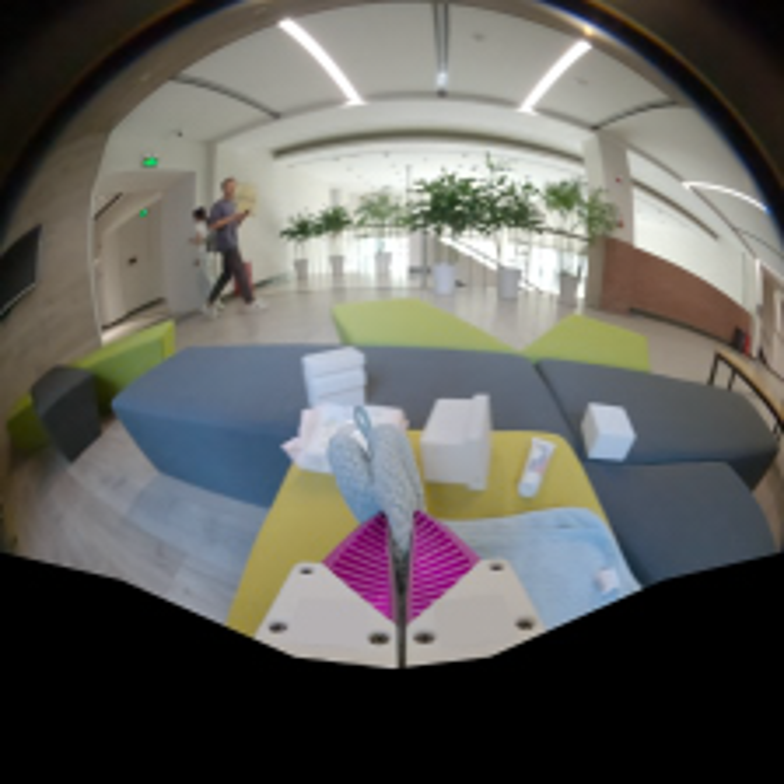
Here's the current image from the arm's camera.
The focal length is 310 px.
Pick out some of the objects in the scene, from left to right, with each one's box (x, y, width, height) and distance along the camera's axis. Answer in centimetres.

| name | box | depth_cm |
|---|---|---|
| potted plant | [280, 214, 38, 66] | 561.1 |
| white folded towel | [301, 346, 63, 32] | 56.8 |
| potted plant | [315, 206, 39, 70] | 557.2 |
| green ottoman | [332, 298, 182, 56] | 121.0 |
| potted plant | [354, 189, 48, 84] | 551.6 |
| potted plant | [406, 172, 74, 122] | 332.7 |
| white box | [420, 396, 70, 94] | 35.3 |
| light blue towel | [444, 508, 196, 122] | 23.0 |
| potted plant | [476, 158, 66, 140] | 326.9 |
| white tube | [518, 438, 38, 59] | 38.6 |
| green ottoman | [522, 315, 129, 56] | 107.8 |
| white box | [581, 402, 56, 60] | 42.3 |

